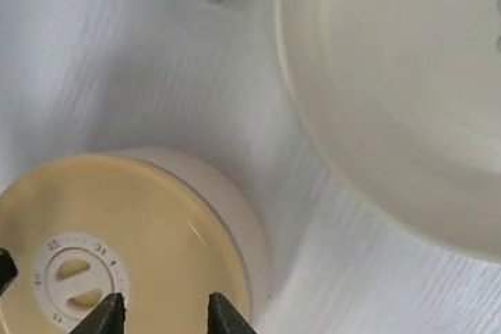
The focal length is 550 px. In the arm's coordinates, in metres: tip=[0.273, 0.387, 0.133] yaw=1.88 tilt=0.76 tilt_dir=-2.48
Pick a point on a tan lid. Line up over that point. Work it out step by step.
Tan lid: pixel (90, 227)
Spot straight below the gripper: (205, 264)
Gap right in the picture ≈ -0.045 m
Gap up in the picture ≈ 0.010 m
Picture right, in the arm's axes = (cos(yaw), sin(yaw)) = (cos(1.88), sin(1.88)) = (-0.304, 0.953)
Picture up, in the arm's axes = (-sin(yaw), cos(yaw)) = (-0.953, -0.304)
Move = gap right * picture right + gap up * picture up = -0.045 * (-0.304, 0.953) + 0.010 * (-0.953, -0.304) = (0.004, -0.046) m
Target = tip + move = (0.273, 0.387) + (0.004, -0.046) = (0.277, 0.341) m
Distance to move = sqrt(0.004^2 + (-0.046)^2) = 0.046 m
Lined up before moving (within 0.02 m)? 0.046 >= 0.02, so no
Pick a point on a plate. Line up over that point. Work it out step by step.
Plate: pixel (450, 20)
Spot straight below the gripper: (205, 264)
Gap right in the picture ≈ 0.081 m
Gap up in the picture ≈ 0.091 m
Picture right, in the arm's axes = (cos(yaw), sin(yaw)) = (cos(1.88), sin(1.88)) = (-0.304, 0.953)
Picture up, in the arm's axes = (-sin(yaw), cos(yaw)) = (-0.953, -0.304)
Move = gap right * picture right + gap up * picture up = 0.081 * (-0.304, 0.953) + 0.091 * (-0.953, -0.304) = (-0.111, 0.050) m
Target = tip + move = (0.273, 0.387) + (-0.111, 0.050) = (0.162, 0.437) m
Distance to move = sqrt((-0.111)^2 + 0.050^2) = 0.122 m
Lined up before moving (within 0.02 m)? 0.122 >= 0.02, so no
